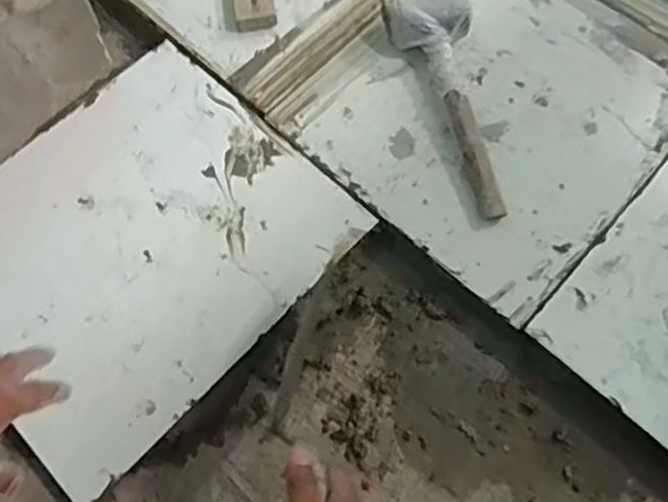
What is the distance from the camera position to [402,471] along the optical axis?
2.059 ft

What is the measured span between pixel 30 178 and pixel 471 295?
485 mm

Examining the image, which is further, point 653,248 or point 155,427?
point 653,248

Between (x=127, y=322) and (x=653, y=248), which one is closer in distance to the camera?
(x=127, y=322)

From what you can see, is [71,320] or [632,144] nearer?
[71,320]

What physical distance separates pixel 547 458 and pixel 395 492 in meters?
0.146

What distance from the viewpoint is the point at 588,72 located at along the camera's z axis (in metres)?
0.766

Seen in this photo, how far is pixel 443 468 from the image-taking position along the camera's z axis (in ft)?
2.073

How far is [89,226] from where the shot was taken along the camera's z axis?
25.99 inches

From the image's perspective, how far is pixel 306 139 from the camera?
0.717 metres

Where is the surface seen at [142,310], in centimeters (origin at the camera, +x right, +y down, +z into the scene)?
(-19.4, 5.8, 63.3)

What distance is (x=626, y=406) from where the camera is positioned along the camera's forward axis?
0.646m

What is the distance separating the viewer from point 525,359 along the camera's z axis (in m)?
0.663

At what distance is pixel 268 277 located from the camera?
0.657m

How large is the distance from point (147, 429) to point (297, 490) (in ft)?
0.604

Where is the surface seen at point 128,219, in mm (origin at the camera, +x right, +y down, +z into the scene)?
(-222, -34, 668)

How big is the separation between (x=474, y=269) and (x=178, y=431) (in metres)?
0.332

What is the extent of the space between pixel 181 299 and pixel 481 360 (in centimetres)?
30.2

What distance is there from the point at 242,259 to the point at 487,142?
11.72 inches

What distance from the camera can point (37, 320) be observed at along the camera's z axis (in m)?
0.623

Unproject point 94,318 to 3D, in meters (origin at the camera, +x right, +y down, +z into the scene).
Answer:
(-0.242, 0.067, 0.627)
